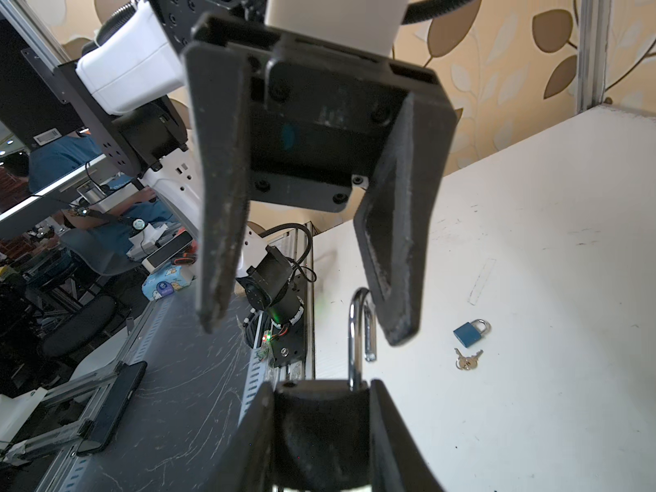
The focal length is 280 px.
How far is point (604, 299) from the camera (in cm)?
33.2
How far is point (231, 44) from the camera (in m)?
0.102
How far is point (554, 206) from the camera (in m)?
0.463
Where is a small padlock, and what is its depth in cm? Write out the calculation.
Location: (467, 332)
Opposite edges: (459, 340), (486, 321)
Size in pixels = sqrt((486 - 459)**2 + (340 - 321)**2) = 33 px
True size ~ 4.6 cm
Depth = focal length * true size / size in pixels = 280 * 4.6 / 33 = 39.0 cm
